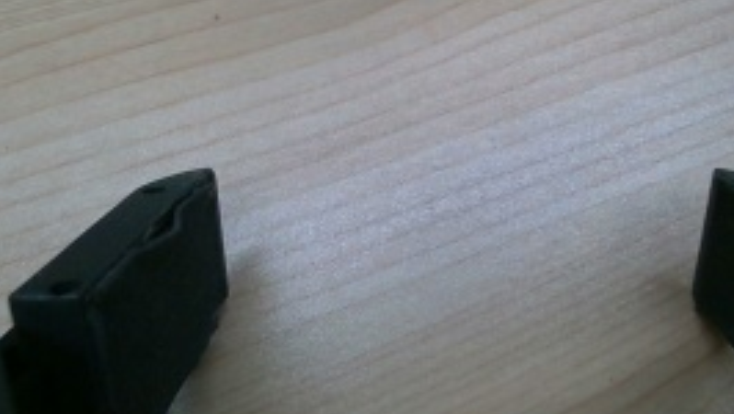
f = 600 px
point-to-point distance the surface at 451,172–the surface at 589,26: 4.8 cm.
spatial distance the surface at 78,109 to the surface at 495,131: 8.3 cm.
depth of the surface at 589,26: 12.5 cm.
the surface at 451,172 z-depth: 11.2 cm.
